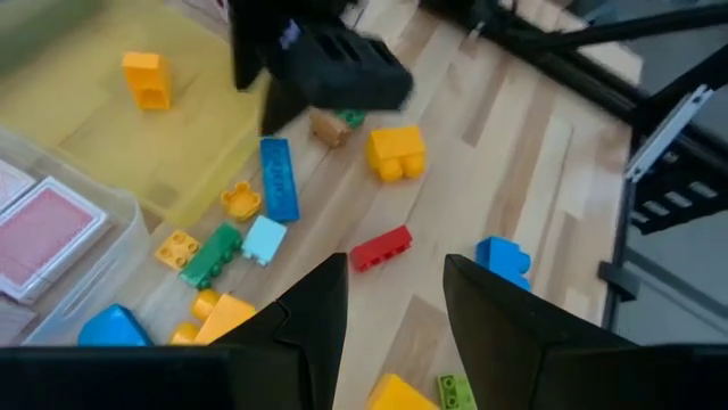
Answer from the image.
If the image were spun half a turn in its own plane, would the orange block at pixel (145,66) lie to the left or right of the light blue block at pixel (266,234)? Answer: Right
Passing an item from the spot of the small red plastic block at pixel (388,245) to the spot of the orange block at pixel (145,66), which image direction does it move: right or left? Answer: Left
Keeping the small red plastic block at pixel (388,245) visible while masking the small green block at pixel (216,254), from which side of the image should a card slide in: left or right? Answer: Left
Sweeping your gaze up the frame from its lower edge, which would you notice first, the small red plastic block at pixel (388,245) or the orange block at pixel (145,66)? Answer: The small red plastic block
